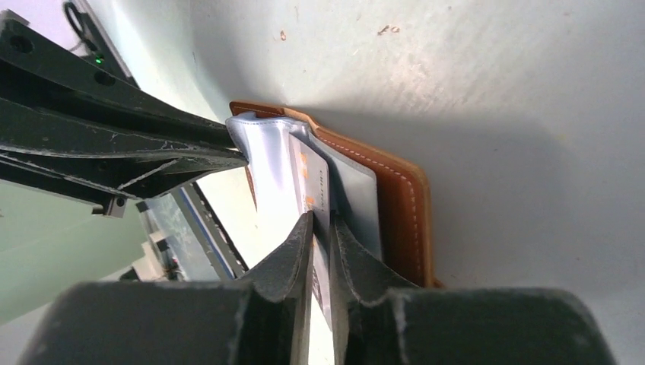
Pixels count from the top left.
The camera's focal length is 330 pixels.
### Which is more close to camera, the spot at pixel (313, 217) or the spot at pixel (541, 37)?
The spot at pixel (541, 37)

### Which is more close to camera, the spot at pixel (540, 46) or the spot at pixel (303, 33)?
The spot at pixel (540, 46)

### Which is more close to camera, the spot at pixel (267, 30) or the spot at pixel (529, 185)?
The spot at pixel (529, 185)

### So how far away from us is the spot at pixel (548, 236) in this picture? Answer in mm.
Around 87 mm

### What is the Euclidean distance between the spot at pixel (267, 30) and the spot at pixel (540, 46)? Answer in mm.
Around 114 mm

